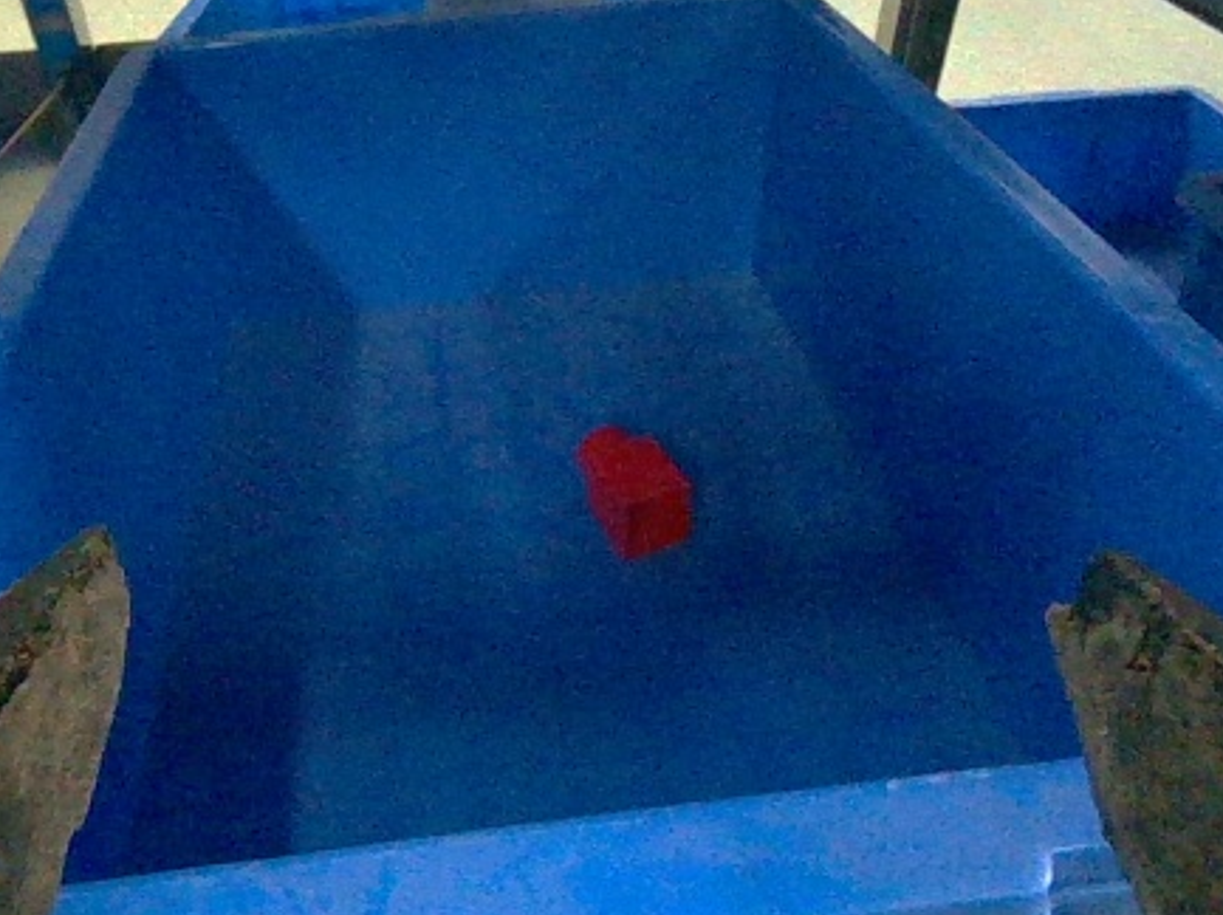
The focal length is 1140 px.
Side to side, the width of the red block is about 4.3 cm.
